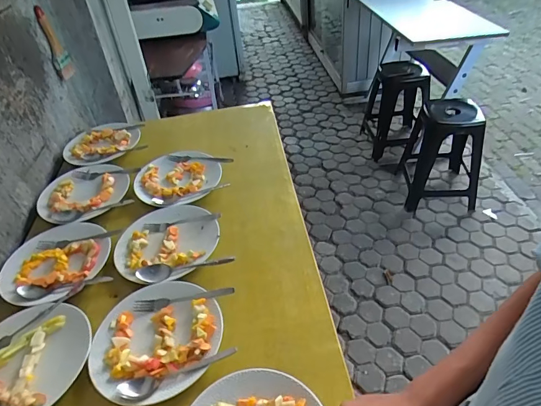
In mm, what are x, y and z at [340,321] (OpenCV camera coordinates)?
(276, 461, 1485)

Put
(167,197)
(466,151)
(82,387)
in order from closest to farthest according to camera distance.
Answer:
(82,387) → (167,197) → (466,151)

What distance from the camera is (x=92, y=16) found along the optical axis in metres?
1.225

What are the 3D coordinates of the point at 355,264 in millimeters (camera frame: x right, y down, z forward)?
(383, 273, 1700)

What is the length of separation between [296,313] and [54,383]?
0.375 meters

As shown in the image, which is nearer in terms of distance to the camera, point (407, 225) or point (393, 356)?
point (393, 356)

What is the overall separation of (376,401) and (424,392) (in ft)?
0.165

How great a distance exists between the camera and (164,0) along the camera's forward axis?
1839 mm

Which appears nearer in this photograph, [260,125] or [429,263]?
[260,125]

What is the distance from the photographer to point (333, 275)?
165.7 cm

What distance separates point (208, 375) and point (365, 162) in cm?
190.8

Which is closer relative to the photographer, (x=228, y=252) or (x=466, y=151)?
(x=228, y=252)

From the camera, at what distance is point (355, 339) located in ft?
4.675

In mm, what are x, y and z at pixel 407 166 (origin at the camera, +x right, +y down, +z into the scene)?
(783, -211, 2160)

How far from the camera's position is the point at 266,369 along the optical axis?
54.8cm

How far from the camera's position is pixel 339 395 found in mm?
540

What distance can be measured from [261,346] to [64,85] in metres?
1.039

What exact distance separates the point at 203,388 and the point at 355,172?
1835 millimetres

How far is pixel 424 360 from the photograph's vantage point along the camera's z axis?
4.419ft

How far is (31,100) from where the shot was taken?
0.994 meters

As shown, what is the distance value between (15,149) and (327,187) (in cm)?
154.1

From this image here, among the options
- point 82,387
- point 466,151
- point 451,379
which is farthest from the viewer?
point 466,151

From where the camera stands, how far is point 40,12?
3.548 ft
